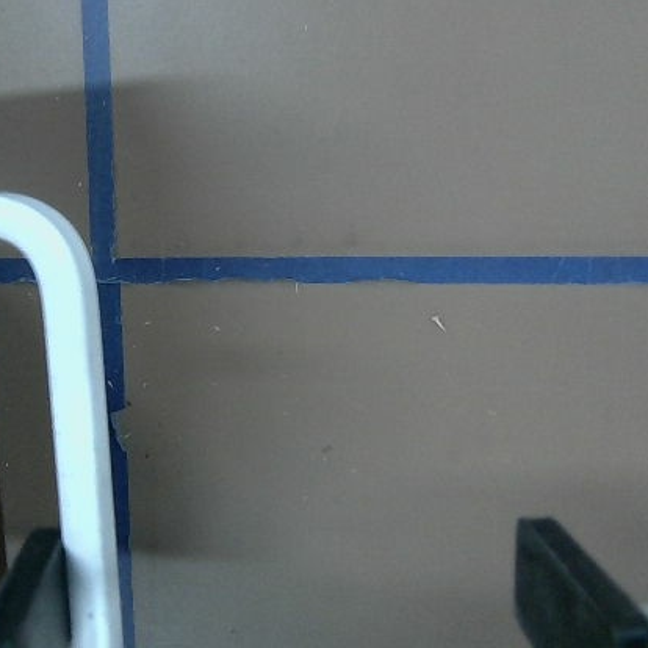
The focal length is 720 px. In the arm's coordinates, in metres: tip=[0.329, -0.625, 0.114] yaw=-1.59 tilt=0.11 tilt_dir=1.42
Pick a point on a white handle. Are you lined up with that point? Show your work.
White handle: pixel (69, 412)
Going straight down, the gripper lands at: (302, 405)
Error right in the picture ≈ -0.040 m
Error up in the picture ≈ 0.035 m
Picture right, in the arm's axes = (cos(yaw), sin(yaw)) = (cos(-1.59), sin(-1.59)) = (-0.019, -1.000)
Picture up, in the arm's axes = (-sin(yaw), cos(yaw)) = (1.000, -0.019)
Move = error right × picture right + error up × picture up = -0.040 × (-0.019, -1.000) + 0.035 × (1.000, -0.019) = (0.036, 0.039) m
Goal = tip + move = (0.329, -0.625) + (0.036, 0.039) = (0.365, -0.586) m
Distance to move = √(0.036² + 0.039²) = 0.053 m
Lined up (within 0.02 m)? 0.053 ≥ 0.02, so no
